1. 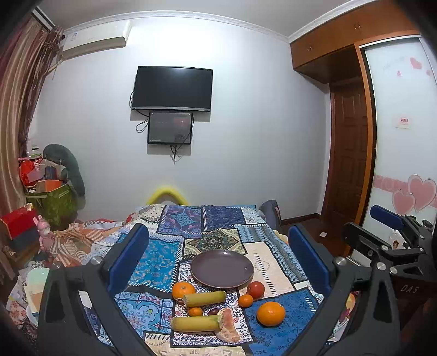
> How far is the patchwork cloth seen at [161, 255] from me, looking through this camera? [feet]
1.7 ft
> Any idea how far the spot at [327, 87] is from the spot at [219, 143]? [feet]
6.2 ft
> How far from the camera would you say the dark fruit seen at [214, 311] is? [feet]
1.0 ft
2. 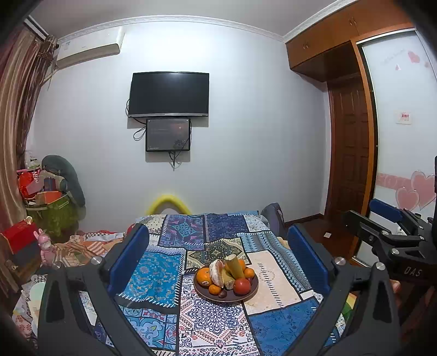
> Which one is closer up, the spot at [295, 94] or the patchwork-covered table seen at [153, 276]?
The patchwork-covered table seen at [153, 276]
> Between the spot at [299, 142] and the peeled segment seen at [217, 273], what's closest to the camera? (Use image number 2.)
The peeled segment seen at [217, 273]
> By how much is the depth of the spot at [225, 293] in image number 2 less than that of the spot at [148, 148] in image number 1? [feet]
3.4 ft
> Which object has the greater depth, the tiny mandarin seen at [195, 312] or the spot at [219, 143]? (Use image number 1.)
The spot at [219, 143]
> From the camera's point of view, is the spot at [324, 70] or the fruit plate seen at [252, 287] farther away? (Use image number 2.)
The spot at [324, 70]
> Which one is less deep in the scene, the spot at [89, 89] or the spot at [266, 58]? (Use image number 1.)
The spot at [89, 89]
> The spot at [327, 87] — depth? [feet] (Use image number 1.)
6.0 ft
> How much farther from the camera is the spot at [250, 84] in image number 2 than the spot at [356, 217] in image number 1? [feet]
1.8 ft
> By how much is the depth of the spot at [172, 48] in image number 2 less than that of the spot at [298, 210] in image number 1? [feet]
2.6 ft
